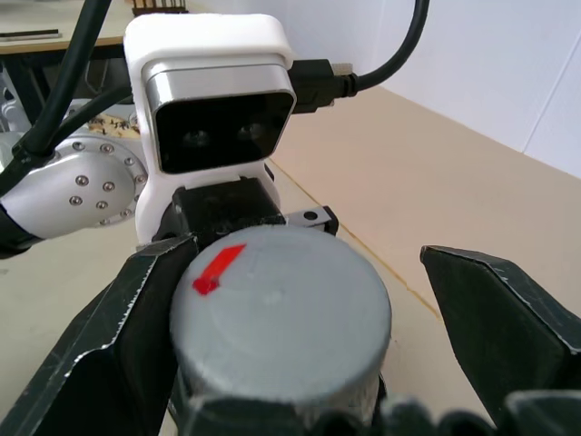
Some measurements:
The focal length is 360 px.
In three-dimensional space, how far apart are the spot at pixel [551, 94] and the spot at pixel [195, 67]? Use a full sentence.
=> The segment joining the spot at pixel [551, 94] and the spot at pixel [195, 67] has a length of 627 mm.
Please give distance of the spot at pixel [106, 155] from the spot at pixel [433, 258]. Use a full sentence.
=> The spot at pixel [106, 155] and the spot at pixel [433, 258] are 164 mm apart.
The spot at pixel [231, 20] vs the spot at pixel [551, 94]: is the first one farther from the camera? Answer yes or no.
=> No
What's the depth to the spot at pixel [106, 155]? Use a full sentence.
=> Relative to the camera, the spot at pixel [106, 155] sits at a depth of 183 mm.
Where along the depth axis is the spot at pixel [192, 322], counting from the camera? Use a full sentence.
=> The spot at pixel [192, 322] appears at a camera distance of 73 mm.
